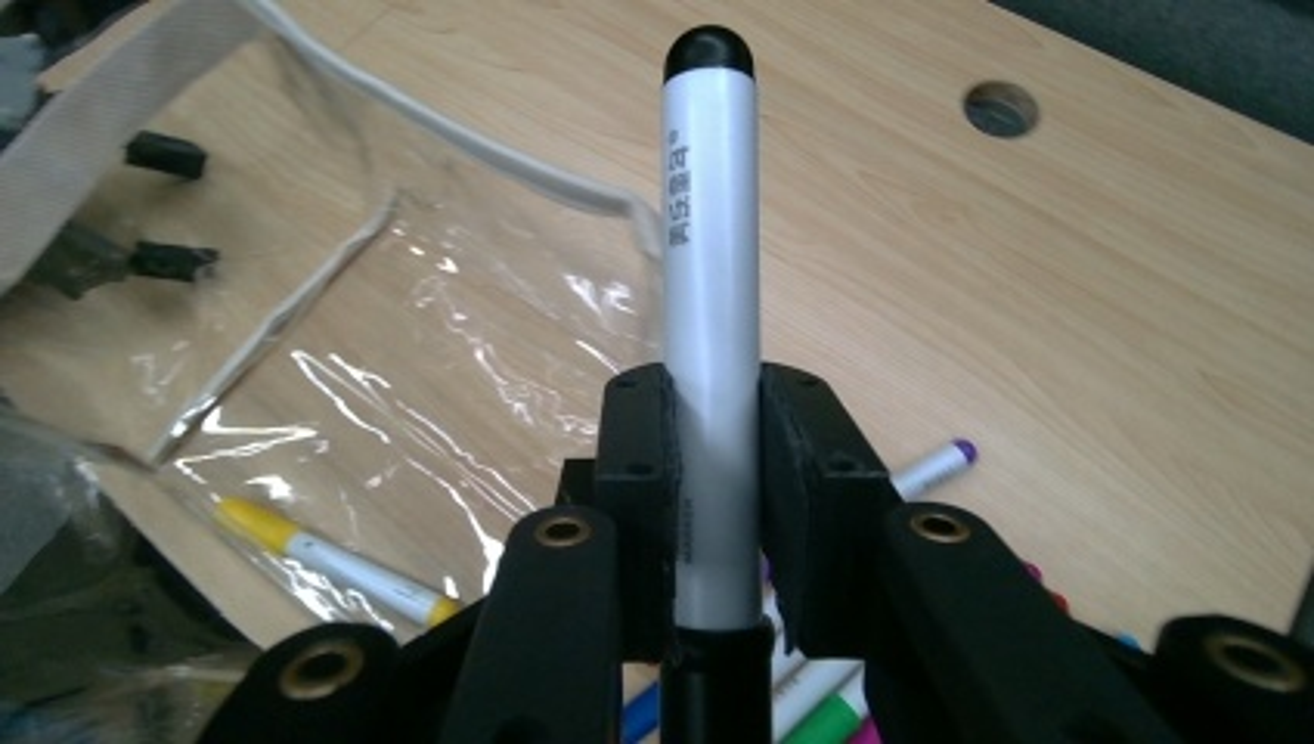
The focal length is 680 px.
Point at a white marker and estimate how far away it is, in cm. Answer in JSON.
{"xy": [708, 110], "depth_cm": 10.7}
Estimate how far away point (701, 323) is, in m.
0.10
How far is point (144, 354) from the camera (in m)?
0.38
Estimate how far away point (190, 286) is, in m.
0.40
